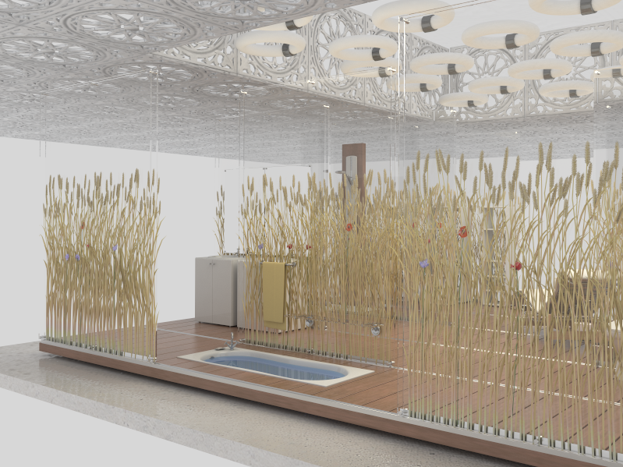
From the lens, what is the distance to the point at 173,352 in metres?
6.62

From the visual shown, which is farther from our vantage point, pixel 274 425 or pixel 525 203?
pixel 274 425

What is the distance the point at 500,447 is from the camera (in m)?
4.16

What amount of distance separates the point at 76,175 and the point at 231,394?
9.13 feet

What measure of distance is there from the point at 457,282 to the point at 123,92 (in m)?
3.64

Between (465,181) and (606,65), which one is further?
(465,181)

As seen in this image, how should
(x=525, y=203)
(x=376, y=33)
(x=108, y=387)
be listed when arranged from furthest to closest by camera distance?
(x=376, y=33), (x=108, y=387), (x=525, y=203)

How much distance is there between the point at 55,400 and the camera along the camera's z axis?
578 cm

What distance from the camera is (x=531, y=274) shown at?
13.2ft

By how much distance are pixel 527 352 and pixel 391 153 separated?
8.10 ft

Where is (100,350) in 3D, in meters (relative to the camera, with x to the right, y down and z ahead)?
(-2.01, 1.11, 6.51)

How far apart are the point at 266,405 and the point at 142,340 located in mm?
1416

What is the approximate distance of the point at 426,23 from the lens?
438cm

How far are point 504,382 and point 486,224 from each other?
0.93 meters

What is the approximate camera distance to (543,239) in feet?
13.0

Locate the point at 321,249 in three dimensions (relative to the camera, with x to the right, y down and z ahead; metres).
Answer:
(0.09, 0.14, 6.46)

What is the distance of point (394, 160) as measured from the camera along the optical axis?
6.06 m

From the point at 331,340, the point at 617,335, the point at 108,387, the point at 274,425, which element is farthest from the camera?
the point at 331,340

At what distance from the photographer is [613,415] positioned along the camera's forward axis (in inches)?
148

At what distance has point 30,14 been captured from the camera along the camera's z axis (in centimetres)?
501

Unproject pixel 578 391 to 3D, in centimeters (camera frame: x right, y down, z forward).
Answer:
(145, 86, 387)

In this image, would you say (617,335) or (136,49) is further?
(136,49)

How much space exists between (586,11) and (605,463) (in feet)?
8.00
